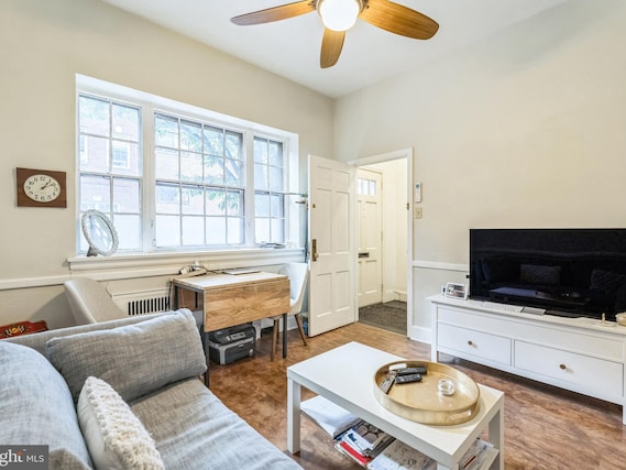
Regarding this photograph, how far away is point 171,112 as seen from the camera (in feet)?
9.79

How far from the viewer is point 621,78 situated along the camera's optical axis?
7.00ft

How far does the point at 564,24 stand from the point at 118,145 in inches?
147

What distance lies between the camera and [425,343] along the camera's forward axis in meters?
3.20

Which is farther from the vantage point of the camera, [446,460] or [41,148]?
[41,148]

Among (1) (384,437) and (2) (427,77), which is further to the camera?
(2) (427,77)

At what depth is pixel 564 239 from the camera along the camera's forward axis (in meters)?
2.19

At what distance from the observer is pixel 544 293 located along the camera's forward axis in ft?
7.51

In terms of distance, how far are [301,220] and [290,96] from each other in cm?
147

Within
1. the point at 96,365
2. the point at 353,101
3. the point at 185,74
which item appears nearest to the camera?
the point at 96,365

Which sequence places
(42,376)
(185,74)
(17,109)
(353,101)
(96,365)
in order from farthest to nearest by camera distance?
(353,101)
(185,74)
(17,109)
(96,365)
(42,376)

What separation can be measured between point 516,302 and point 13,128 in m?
3.79

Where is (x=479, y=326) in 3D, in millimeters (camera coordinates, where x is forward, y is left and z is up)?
(2452, -1327, -728)

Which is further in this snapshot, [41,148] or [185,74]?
[185,74]

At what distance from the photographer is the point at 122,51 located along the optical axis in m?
2.56

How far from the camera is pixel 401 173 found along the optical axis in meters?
5.12

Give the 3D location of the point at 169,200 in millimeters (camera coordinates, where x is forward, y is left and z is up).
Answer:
(3003, 1336, 320)

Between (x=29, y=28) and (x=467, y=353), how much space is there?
3.98 m

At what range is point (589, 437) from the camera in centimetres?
173

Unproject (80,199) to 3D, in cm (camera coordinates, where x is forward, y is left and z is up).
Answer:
(256, 183, 28)

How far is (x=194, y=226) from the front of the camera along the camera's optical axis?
124 inches

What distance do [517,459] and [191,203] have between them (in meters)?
3.10

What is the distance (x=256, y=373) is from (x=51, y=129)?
2.35 m
